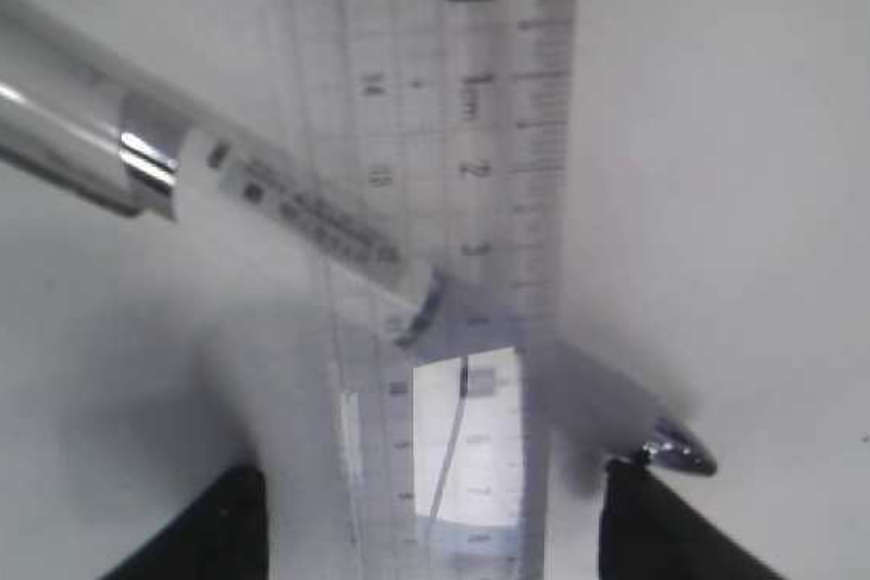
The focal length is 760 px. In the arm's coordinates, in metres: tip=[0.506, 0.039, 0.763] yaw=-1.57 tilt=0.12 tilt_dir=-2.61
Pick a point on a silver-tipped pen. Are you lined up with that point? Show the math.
Silver-tipped pen: pixel (293, 205)
Spot straight below the gripper: (432, 515)
Offset right in the image ~ -0.018 m
Offset up in the image ~ 0.053 m
Image right, in the arm's axes = (cos(yaw), sin(yaw)) = (cos(-1.57), sin(-1.57)) = (0.001, -1.000)
Image up, in the arm's axes = (-sin(yaw), cos(yaw)) = (1.000, 0.001)
Move = offset right * image right + offset up * image up = -0.018 * (0.001, -1.000) + 0.053 * (1.000, 0.001) = (0.053, 0.018) m
Goal = tip + move = (0.506, 0.039) + (0.053, 0.018) = (0.559, 0.057) m
Length of the move = sqrt(0.053**2 + 0.018**2) = 0.056 m
Lined up (within 0.02 m)? 0.056 >= 0.02, so no
